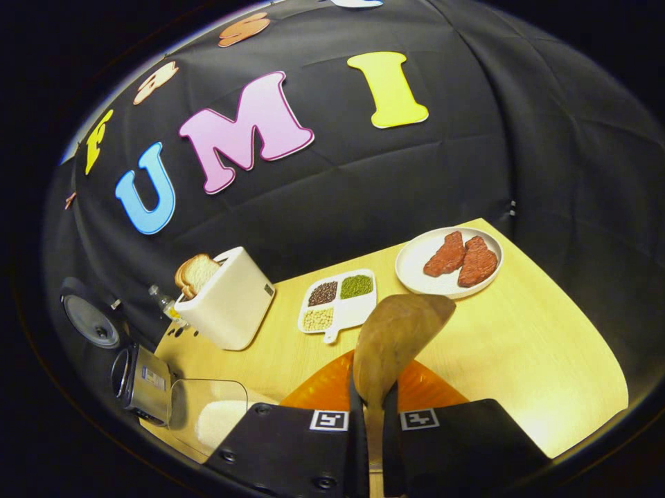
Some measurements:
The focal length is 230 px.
In the actual world, the worktop @ (522, 346) is how far from the surface at (510, 305)? A rough figure will do. Reply in plain English.
They're about 79 mm apart.
Quick one: the surface at (490, 214) nearer the lens than the worktop @ (522, 346)? True or false?
false
Checking: how far is the surface at (375, 267) from my camera right now? A rough figure will do. Reply in plain English.
It's roughly 475 mm from the lens.
Quick one: depth of the surface at (510, 305)? A rough figure will do. Reply in plain English.
Around 229 mm.
